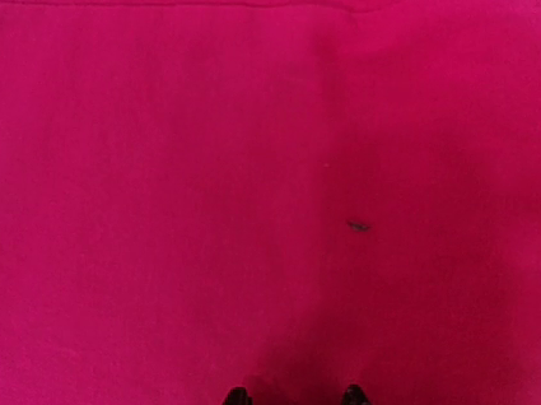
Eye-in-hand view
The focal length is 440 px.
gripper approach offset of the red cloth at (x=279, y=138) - 1.2 in.
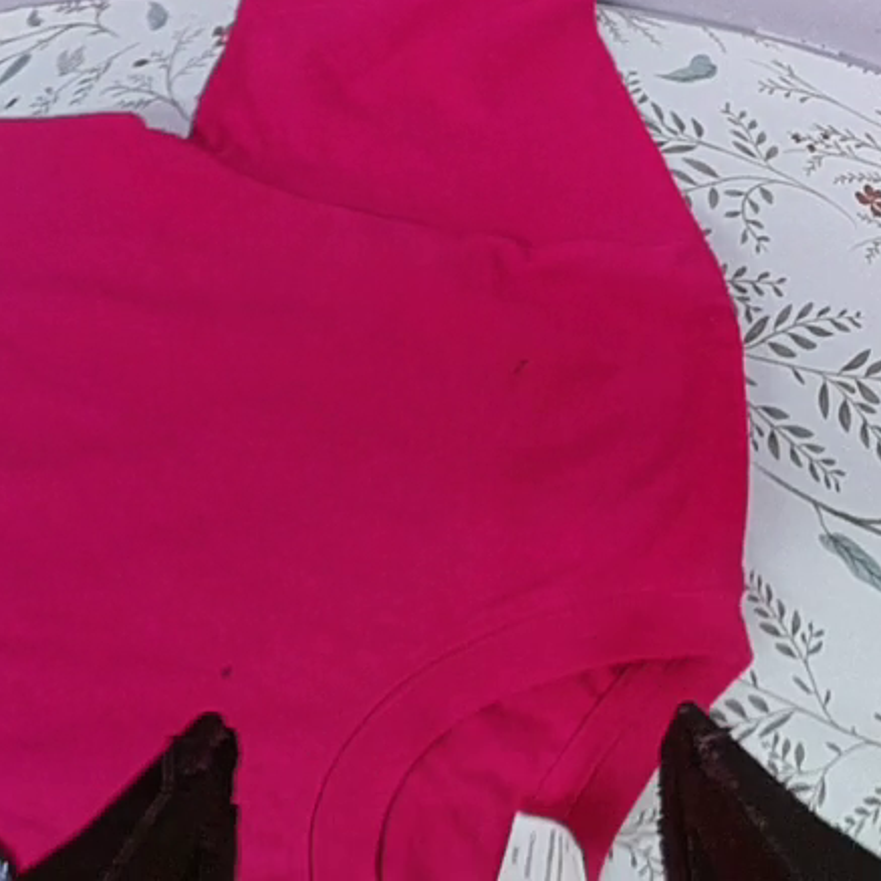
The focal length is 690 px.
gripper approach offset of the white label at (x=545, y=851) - 1.2 in.
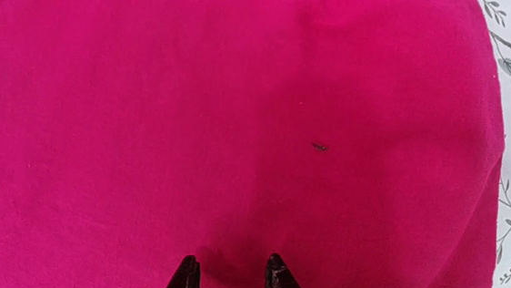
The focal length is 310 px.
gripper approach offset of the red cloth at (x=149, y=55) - 1.5 in.
